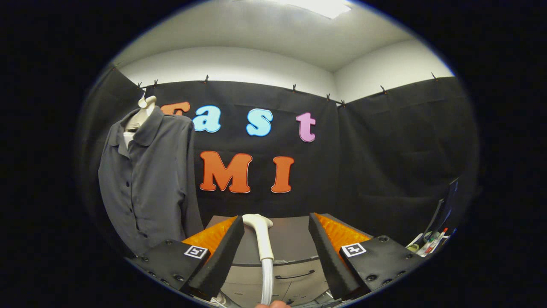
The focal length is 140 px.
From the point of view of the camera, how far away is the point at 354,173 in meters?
1.157

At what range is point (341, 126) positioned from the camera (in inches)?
51.51

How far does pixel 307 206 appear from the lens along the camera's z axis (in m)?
1.142

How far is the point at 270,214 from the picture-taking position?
105.0 centimetres

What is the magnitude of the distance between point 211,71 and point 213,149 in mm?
1471

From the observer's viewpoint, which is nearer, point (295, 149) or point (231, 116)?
point (231, 116)

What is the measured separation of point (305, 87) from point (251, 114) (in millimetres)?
1373

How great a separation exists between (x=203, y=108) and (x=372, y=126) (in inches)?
56.44

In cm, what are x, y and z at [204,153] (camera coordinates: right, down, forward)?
(-51.4, -5.4, 90.1)

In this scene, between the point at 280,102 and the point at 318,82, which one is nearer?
the point at 280,102

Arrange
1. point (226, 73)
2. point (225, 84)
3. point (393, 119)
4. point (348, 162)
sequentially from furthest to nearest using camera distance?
point (226, 73), point (348, 162), point (225, 84), point (393, 119)

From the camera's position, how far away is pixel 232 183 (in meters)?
0.964

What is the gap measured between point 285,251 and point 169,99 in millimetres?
1399

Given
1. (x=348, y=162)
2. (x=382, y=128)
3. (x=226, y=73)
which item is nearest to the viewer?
(x=382, y=128)

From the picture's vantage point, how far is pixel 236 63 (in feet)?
4.987

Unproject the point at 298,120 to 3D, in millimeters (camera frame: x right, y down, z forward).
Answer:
(184, -379, 1143)

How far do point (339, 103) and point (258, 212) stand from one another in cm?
152.1

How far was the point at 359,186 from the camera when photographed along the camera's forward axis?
1074 mm

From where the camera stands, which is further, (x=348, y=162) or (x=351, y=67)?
(x=351, y=67)

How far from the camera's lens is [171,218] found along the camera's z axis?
0.819 ft

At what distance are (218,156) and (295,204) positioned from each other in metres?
0.750

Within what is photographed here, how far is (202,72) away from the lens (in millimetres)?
1350

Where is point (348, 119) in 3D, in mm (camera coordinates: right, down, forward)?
(743, -482, 1266)
